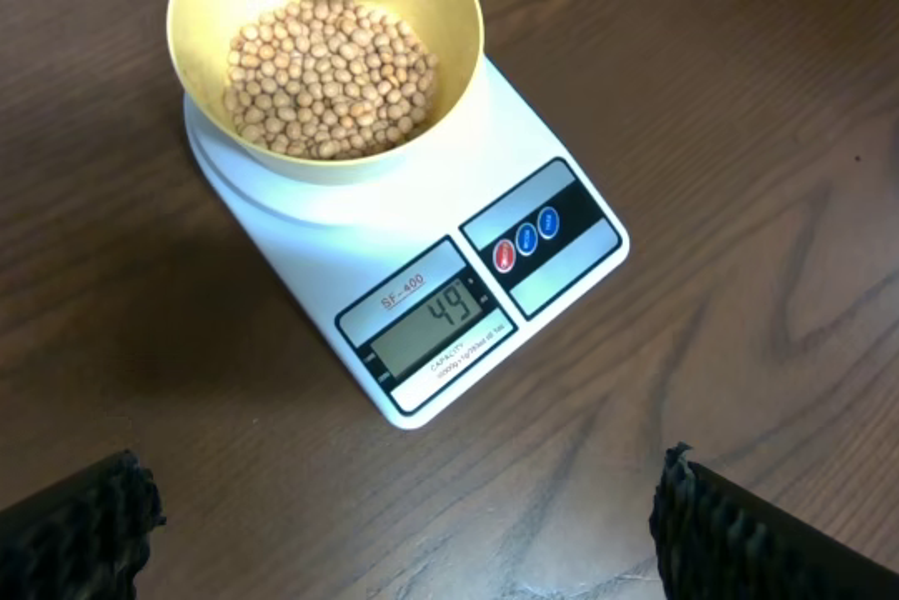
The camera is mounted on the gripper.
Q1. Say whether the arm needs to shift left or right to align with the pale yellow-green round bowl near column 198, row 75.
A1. left

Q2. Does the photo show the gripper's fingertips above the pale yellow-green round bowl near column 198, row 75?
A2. no

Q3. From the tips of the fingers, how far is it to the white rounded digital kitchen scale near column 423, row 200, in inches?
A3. 6.9 in

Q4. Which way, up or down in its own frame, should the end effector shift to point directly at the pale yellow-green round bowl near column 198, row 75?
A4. up

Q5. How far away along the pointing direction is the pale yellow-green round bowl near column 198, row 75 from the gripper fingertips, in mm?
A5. 148 mm

